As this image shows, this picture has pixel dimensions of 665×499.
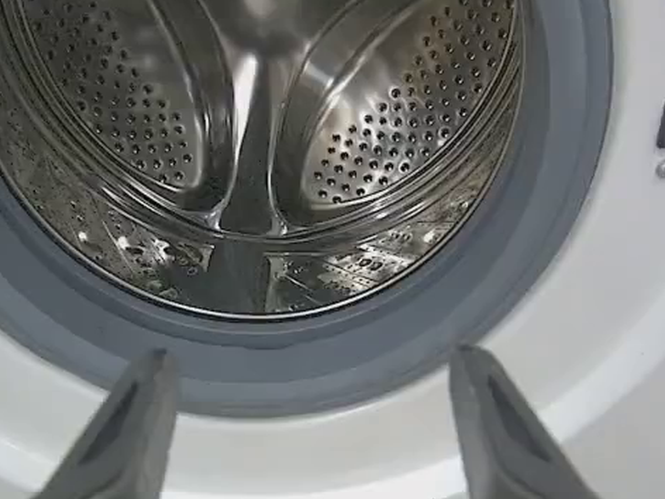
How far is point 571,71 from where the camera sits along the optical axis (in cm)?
30.7

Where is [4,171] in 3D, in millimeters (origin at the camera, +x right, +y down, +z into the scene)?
(-198, -47, 421)

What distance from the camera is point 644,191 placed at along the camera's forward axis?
0.34 m

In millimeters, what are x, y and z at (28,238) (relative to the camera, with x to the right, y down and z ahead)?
(-184, -6, 417)

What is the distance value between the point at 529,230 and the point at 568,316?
62 millimetres

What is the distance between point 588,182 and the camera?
0.33 meters

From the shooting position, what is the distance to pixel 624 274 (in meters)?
0.36

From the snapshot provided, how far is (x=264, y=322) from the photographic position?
469 millimetres

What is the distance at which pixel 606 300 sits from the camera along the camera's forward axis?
0.37 metres

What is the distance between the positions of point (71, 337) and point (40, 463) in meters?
0.10

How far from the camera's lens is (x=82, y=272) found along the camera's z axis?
0.45 m

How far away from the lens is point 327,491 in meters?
0.44

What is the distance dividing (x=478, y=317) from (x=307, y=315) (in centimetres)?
13.2

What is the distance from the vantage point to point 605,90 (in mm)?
312

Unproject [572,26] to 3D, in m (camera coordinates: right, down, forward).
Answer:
(0.099, -0.092, 0.297)
